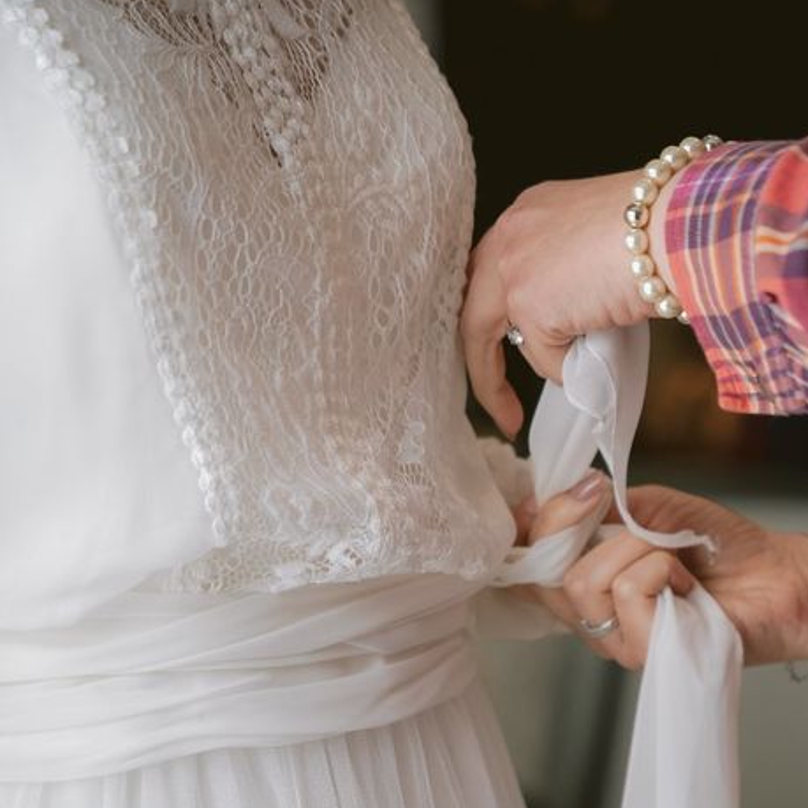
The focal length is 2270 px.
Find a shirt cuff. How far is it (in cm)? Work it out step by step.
Pixel: (727, 275)
Edge pixels: (710, 155), (749, 412)
Span in pixels = sqrt((749 - 710)^2 + (412 - 155)^2) = 260 px
Physical span ≈ 10.1 cm
Distance from the camera = focal length * physical span / span in pixels = 2270 * 10.1 / 260 = 88.2 cm
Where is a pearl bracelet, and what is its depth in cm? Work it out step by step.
Pixel: (641, 220)
Edge pixels: (646, 301), (669, 146)
Span in pixels = sqrt((669 - 646)^2 + (301 - 146)^2) = 157 px
Physical span ≈ 6.3 cm
Distance from the camera = focal length * physical span / span in pixels = 2270 * 6.3 / 157 = 91.1 cm
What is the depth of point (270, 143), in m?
0.905
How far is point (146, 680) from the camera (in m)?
0.890
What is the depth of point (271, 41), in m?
0.916
